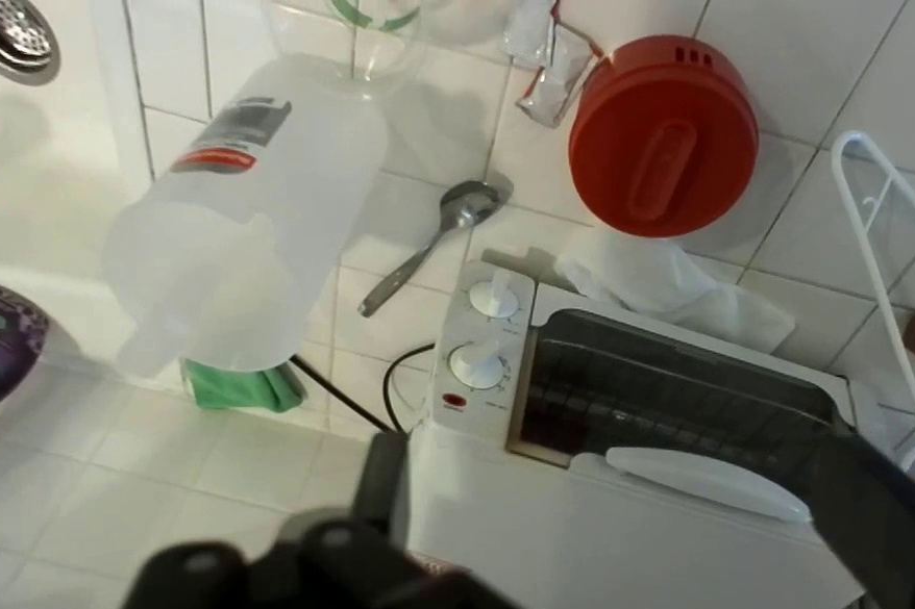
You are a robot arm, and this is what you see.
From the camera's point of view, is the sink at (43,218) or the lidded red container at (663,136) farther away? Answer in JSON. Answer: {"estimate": "sink"}
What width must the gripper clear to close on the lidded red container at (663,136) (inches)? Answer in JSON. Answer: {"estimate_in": 4.7}
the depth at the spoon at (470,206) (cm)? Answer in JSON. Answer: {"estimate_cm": 59.9}
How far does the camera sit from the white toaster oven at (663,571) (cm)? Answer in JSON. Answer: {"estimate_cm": 59.0}
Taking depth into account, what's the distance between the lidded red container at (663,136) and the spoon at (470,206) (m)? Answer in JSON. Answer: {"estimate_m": 0.172}
